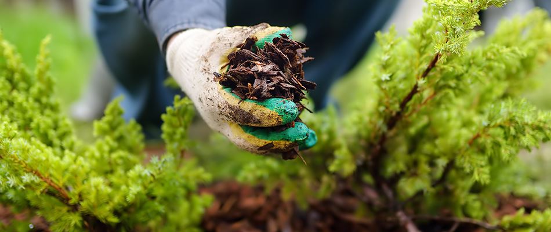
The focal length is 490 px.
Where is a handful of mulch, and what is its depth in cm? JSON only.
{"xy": [269, 73], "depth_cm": 44.7}
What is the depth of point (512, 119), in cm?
52.9
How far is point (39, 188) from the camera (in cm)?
49.1
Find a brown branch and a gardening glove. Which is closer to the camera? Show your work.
Brown branch: at (401, 110), depth ≈ 57.9 cm
Gardening glove: at (225, 104), depth ≈ 46.3 cm
Compare the depths: 46.3 < 57.9
Closer to the camera: gardening glove
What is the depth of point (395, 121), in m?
0.596
